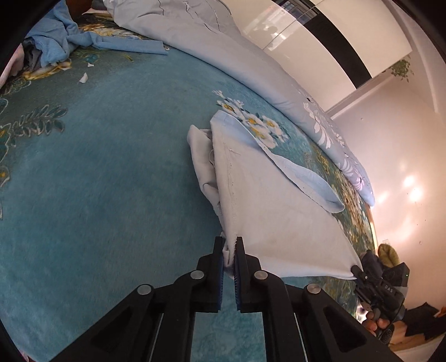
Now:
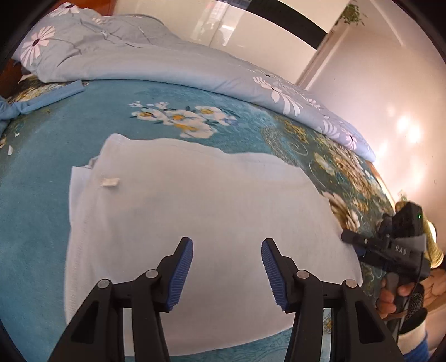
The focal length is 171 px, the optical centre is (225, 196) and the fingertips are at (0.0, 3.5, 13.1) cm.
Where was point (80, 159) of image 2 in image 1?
[180, 126]
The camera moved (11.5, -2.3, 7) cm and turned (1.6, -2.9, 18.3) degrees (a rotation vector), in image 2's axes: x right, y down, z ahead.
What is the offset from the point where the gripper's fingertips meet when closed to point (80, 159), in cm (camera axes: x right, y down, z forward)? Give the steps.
Same point in image 1: (180, 126)
Lens distortion: too large to triangulate
Depth ≈ 16.5 cm
Right of the camera ≈ -19.6 cm
Down from the camera ≈ -4.9 cm
From the fingertips = (right, down, depth) - fingertips = (-19.6, -4.9, 16.5) - (0.0, 3.5, 13.1) = (-19.6, -8.4, 3.4) cm
Between the fingers? no
